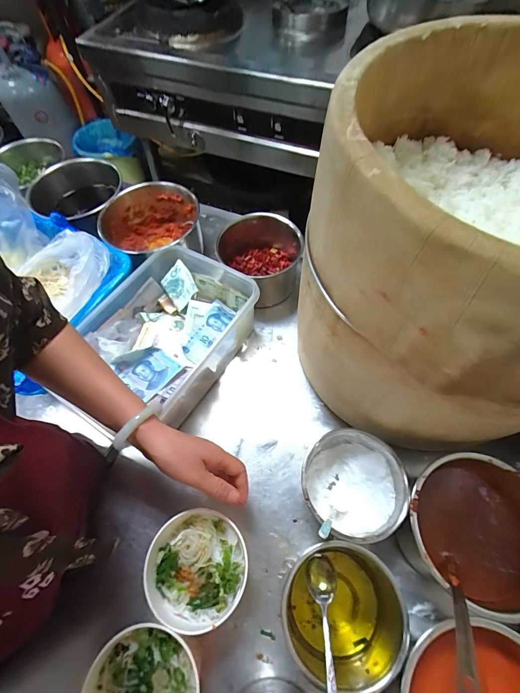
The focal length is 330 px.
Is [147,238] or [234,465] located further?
[147,238]

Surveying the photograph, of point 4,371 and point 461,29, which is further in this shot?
point 461,29

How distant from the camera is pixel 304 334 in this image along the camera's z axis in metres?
0.487

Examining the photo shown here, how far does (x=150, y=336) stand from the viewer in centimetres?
57.3

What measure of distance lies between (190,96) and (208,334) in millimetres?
1169

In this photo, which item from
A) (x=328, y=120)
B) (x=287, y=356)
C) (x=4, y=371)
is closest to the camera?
(x=4, y=371)

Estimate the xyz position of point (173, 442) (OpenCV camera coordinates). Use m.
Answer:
(-0.096, 0.107, 0.370)

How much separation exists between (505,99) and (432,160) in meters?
0.097

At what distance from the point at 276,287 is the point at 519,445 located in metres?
0.480

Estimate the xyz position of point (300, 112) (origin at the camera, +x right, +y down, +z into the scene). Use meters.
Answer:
(0.141, -0.812, 1.157)

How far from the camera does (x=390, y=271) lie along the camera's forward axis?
25.0 cm

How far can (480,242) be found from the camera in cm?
20.3

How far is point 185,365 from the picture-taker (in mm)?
540

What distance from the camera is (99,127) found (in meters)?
1.711

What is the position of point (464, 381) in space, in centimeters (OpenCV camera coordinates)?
(16.0, 2.7, 26.2)

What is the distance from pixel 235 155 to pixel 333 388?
1.248m

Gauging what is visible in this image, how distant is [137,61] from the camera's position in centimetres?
125.6

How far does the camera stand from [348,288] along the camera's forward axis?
0.312 meters

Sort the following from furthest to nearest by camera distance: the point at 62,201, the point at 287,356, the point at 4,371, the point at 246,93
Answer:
the point at 246,93
the point at 62,201
the point at 287,356
the point at 4,371

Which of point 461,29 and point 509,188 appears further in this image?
point 509,188

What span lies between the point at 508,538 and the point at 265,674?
0.330 m

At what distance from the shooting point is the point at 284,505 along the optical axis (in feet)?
1.602

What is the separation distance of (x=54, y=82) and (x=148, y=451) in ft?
6.775
